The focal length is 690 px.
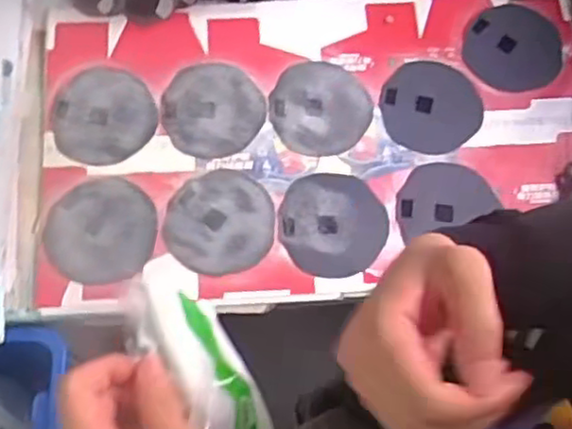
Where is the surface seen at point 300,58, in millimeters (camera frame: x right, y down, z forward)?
(21, -238, 1059)

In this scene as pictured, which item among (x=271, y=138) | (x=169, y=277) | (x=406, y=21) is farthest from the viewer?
(x=406, y=21)

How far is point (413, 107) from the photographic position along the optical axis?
1049 millimetres

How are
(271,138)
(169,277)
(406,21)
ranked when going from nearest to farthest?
1. (169,277)
2. (271,138)
3. (406,21)

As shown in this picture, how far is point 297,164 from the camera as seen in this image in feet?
3.251

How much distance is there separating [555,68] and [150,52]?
638mm

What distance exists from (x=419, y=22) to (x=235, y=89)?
323mm

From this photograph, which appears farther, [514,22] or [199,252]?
[514,22]

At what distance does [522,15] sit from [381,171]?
1.296ft

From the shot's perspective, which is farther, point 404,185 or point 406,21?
point 406,21

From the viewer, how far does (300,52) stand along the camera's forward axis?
3.494 feet

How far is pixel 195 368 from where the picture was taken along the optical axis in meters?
0.426

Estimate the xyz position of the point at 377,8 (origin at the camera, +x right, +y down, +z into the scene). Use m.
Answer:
(0.146, -0.327, 1.113)

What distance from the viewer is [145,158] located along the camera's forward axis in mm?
977

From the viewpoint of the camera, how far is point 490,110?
1062 millimetres

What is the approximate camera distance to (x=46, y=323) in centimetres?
90.5

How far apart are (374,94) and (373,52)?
0.074 metres

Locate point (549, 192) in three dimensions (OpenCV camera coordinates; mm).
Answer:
(382, -32, 1008)

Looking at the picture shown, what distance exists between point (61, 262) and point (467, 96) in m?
0.646

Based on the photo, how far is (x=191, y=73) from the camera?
1.046 meters

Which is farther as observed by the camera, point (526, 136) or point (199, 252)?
point (526, 136)

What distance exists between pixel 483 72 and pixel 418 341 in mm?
850

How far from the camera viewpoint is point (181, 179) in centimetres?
97.2
